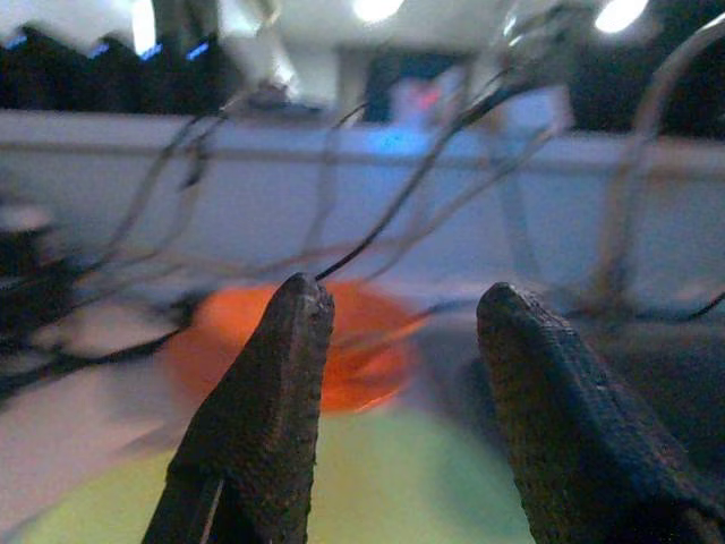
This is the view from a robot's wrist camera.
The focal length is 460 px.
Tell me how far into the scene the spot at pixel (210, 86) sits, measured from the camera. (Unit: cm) 59.4 centimetres
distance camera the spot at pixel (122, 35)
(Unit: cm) 61.6 centimetres
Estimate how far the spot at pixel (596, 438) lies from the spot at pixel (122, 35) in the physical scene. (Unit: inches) 29.2 inches
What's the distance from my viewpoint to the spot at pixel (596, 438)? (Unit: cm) 6.0 centimetres
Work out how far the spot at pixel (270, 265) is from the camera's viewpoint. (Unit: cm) 59.3 centimetres
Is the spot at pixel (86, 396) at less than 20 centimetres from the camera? Nope
